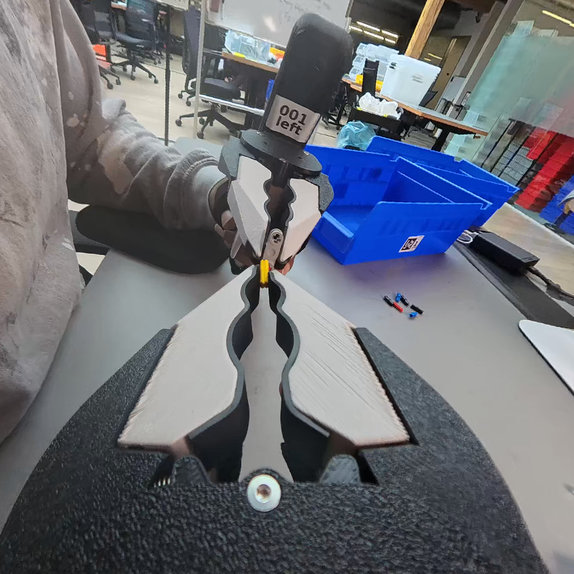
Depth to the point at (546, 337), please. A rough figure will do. approx. 0.43 m
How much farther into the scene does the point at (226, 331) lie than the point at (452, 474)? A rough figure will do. approx. 0.03 m
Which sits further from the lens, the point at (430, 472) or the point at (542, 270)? the point at (542, 270)
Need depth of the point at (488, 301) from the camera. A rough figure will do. approx. 0.47 m
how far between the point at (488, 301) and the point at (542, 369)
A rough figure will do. approx. 0.13 m
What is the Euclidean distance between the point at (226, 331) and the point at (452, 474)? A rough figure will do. approx. 0.07 m
